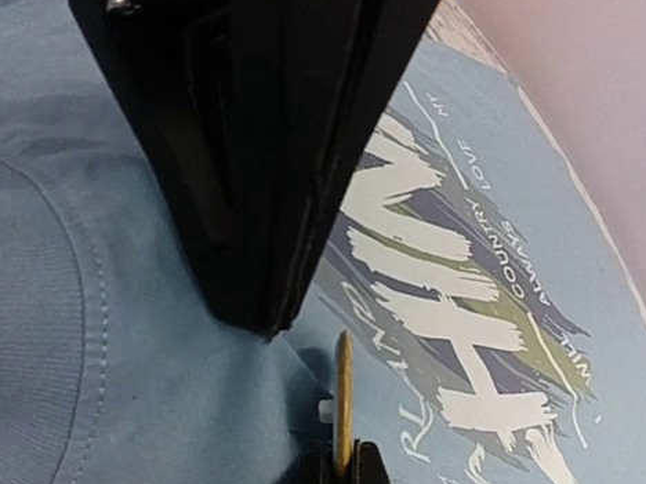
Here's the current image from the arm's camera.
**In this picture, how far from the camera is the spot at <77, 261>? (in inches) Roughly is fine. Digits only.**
3

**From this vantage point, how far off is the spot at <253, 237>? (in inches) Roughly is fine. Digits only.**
3

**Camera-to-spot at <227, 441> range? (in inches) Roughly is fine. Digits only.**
4

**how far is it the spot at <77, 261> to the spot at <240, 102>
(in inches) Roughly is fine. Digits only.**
2

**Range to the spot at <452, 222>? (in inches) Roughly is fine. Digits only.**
11

